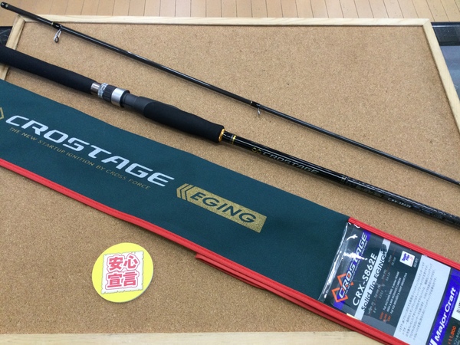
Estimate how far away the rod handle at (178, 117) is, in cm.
49.3
